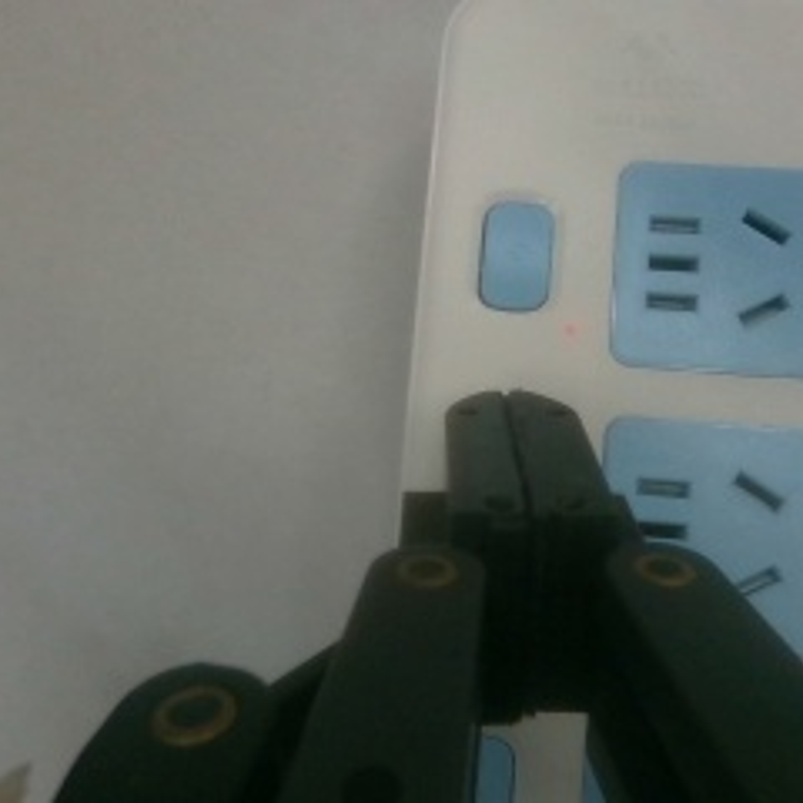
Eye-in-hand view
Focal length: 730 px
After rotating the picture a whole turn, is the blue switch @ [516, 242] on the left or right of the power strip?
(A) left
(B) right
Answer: (A) left
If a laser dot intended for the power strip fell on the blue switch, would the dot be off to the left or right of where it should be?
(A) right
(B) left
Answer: (B) left
